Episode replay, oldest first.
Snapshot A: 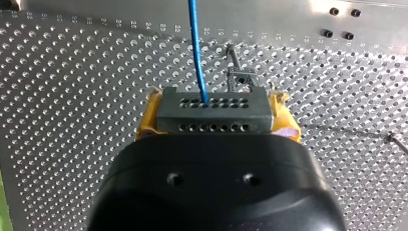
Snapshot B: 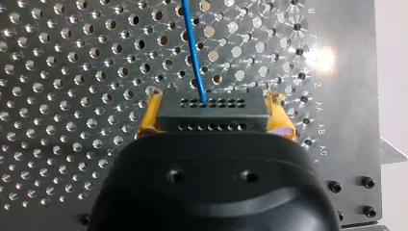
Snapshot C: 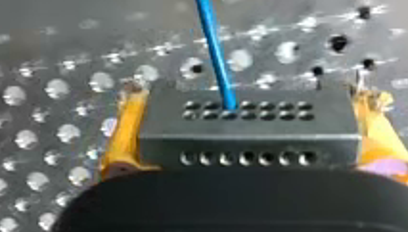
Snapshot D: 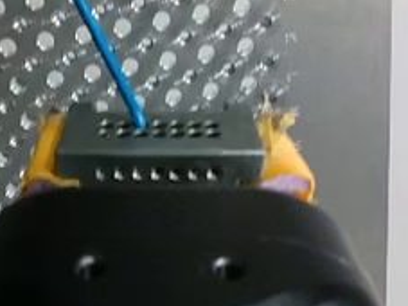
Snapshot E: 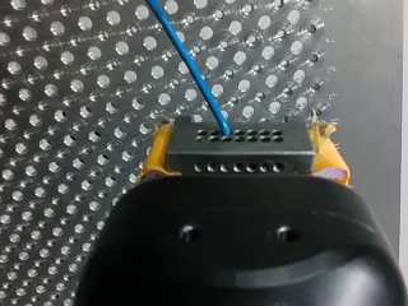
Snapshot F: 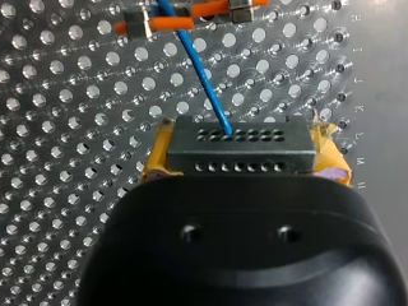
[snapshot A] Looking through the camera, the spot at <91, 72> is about 445 mm away.
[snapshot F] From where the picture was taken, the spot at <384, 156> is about 275 mm away.
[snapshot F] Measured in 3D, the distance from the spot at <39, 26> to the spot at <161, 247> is 237 mm.
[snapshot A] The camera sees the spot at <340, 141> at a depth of 497 mm.
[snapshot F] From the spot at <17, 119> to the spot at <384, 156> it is 271 mm.
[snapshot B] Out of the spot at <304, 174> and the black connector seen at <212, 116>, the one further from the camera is the black connector seen at <212, 116>.
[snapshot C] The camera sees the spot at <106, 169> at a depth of 125 mm.
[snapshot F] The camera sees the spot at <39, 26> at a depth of 264 mm.
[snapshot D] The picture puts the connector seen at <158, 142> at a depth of 119 mm.
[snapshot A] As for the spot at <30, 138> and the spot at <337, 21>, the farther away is the spot at <30, 138>.
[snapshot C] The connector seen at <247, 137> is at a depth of 119 mm.
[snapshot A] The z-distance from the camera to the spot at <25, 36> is 422 mm.
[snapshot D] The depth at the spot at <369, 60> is 291 mm.
